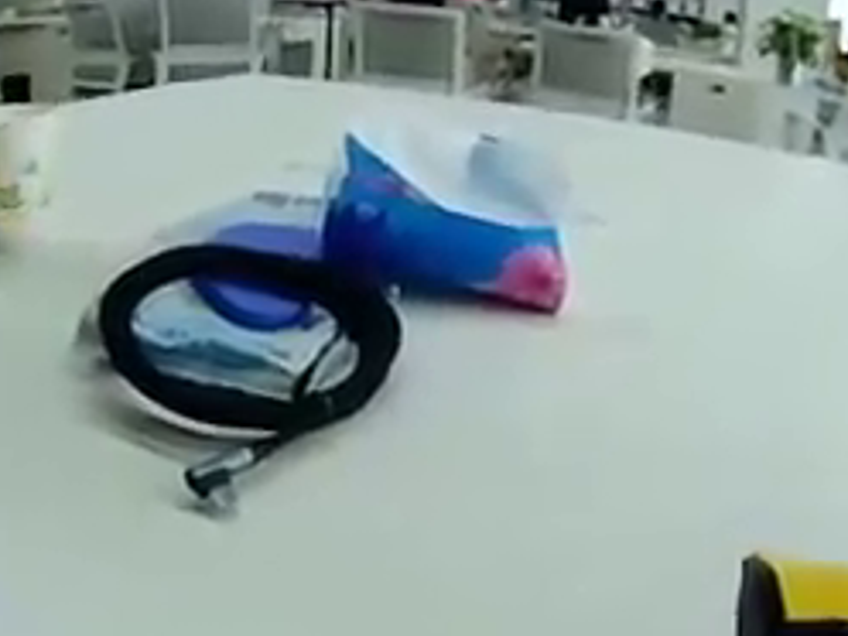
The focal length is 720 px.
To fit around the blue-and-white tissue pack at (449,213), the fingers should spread 8.9 centimeters.
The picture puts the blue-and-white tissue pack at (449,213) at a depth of 38.3 centimeters.
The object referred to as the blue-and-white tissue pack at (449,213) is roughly 12.7 centimeters long.
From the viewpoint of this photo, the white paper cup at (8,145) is 41.8 centimeters away.
